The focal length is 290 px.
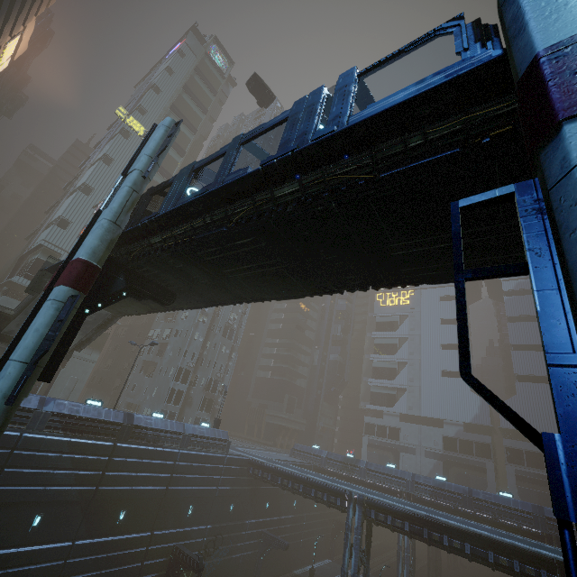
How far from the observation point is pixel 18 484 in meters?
17.7

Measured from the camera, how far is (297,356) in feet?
226

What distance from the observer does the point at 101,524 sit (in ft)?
68.8

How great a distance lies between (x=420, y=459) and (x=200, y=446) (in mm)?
48071

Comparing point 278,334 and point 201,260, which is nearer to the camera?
point 201,260

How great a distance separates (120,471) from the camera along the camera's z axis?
22328 mm

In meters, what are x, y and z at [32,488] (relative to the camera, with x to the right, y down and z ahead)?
(-16.09, 12.52, 18.09)

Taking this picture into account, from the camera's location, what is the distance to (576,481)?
5.44 ft

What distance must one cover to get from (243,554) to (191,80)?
7204 cm

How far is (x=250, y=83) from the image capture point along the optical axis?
32.0 metres

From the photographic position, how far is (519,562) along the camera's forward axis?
18750mm

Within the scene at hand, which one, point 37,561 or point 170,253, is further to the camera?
point 37,561

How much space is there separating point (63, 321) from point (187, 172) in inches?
273

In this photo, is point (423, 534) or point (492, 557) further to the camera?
point (423, 534)

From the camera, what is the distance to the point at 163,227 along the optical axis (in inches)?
411

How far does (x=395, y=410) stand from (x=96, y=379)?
196 feet

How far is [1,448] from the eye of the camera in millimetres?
17344

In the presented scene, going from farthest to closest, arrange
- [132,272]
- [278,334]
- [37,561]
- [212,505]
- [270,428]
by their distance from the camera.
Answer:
[278,334] → [270,428] → [212,505] → [37,561] → [132,272]

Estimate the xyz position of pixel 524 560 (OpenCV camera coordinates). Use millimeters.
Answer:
(15016, 17313, 18375)

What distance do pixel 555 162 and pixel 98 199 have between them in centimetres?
4988

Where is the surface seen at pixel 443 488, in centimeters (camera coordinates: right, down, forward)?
(1784, 2304, 3328)

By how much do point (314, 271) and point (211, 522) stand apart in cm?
3120

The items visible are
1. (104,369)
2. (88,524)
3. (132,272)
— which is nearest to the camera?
(132,272)
